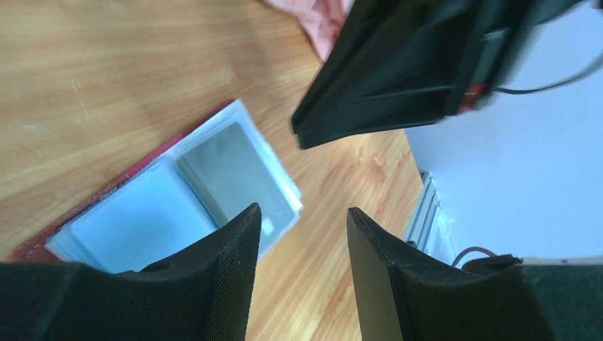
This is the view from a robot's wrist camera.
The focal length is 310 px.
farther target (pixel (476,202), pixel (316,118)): pixel (476,202)
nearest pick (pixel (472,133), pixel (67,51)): pixel (67,51)
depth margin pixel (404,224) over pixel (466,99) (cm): 32.1
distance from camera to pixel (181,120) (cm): 20.1
